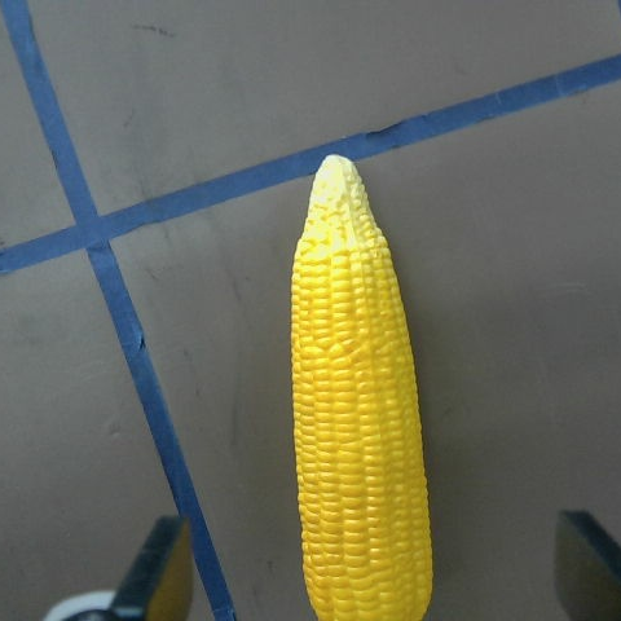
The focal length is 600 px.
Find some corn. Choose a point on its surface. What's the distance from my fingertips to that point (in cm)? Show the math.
Where the fingertips would meet: pixel (368, 527), depth ≈ 16.0 cm
Corn: pixel (360, 465), depth ≈ 21.4 cm
Ahead = object depth - fingertip depth = 21.4 - 16.0 = 5.4 cm
Right of the fingertips ≈ 0.1 cm
Down from the fingertips ≈ -0.3 cm
Straight-line distance = √(ahead² + right² + down²) = √(5.4² + 0.1² + (-0.3)²) = 5.4 cm
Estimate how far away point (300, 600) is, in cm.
26.6
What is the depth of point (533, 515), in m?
0.261
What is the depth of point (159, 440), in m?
0.258
